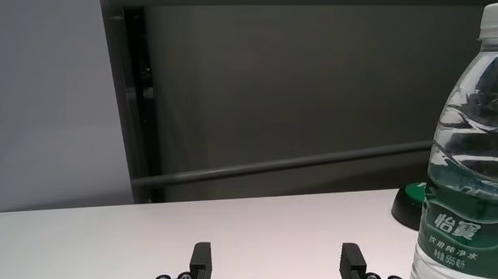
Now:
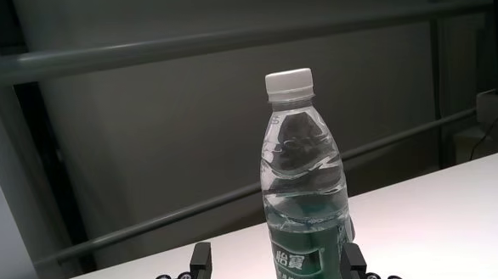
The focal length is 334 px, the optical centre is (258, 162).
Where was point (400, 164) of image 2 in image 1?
hidden
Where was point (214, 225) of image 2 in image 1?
[282, 187]
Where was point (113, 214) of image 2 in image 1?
[190, 154]
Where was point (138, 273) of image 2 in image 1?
[229, 212]
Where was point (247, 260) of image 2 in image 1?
[346, 223]
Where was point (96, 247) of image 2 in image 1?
[175, 181]
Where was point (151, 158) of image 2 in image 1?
[236, 106]
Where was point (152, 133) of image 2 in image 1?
[241, 81]
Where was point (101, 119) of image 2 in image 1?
[196, 57]
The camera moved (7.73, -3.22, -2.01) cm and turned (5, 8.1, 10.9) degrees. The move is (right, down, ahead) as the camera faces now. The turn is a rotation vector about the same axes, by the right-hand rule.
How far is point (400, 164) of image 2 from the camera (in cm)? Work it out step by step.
In image 1: hidden, so can't triangulate
Depth ≈ 115.6 cm
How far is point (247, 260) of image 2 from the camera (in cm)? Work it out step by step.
In image 1: (346, 223)
Lens distortion: small
With the camera's turn undone = (346, 223) rotated by (-5, -8.1, -10.9) degrees = (311, 238)
Parallax in x = 311 - 247 = 64 px
Pixels from centre = 311 - 258 = 53 px
Depth = (focal length * move right - pixels from centre * move ahead) / parallax = (334 * 7.73 - 53 * (-2.01)) / 64 = (2581.82 - (-106.53)) / 64 = 2688.35 / 64 = 42.0 cm
